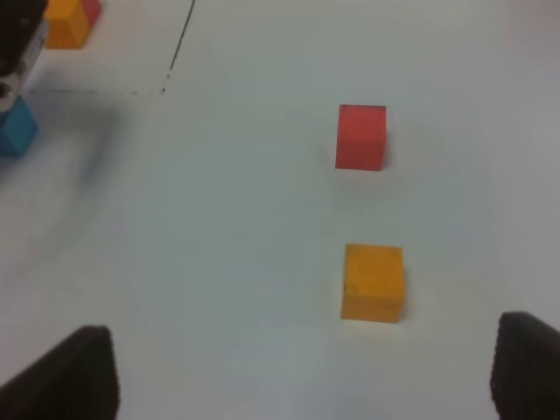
### will need to grip the red cube seen at x=360, y=135, how wide is it
A: 2.7 cm B: 4.0 cm
B

### How do the orange cube seen at x=374, y=282 and the red cube seen at x=360, y=135 compare, which is closer to the camera?
A: the orange cube B: the red cube
A

